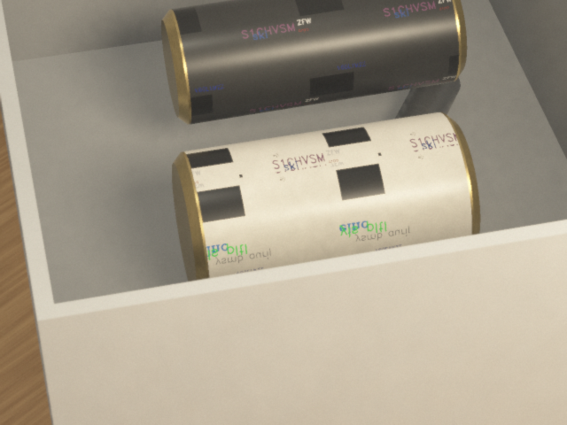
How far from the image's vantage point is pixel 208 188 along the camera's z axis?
0.729 metres

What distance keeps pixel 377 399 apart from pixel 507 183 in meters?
0.312

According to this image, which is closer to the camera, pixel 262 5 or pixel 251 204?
pixel 251 204

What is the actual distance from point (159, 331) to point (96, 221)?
1.069ft

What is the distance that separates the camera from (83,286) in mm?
779

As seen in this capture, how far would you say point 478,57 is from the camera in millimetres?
887

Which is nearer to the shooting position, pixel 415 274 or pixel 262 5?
pixel 415 274

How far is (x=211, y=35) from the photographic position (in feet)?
2.594

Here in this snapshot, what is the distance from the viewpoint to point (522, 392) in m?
0.541

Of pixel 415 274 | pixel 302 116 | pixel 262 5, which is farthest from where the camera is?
pixel 302 116

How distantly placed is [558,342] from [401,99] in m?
0.351

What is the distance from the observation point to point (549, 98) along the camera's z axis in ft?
2.773

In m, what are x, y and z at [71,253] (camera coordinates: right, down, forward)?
(-0.094, 0.018, 0.793)

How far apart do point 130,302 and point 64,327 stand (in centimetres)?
1.9

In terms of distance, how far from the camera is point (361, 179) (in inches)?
28.96

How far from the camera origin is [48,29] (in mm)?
879

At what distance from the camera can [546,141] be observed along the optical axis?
33.20 inches

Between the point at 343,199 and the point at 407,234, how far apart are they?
3.2cm

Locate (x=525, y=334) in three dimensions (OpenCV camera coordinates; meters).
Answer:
(0.071, 0.036, 0.522)

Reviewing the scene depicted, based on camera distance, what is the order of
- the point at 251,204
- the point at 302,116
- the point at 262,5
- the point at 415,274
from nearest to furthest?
1. the point at 415,274
2. the point at 251,204
3. the point at 262,5
4. the point at 302,116

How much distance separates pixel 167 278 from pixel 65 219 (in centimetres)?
6.1

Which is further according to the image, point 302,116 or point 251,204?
point 302,116

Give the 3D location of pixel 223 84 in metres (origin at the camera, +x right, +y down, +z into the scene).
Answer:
(-0.027, -0.057, 0.792)
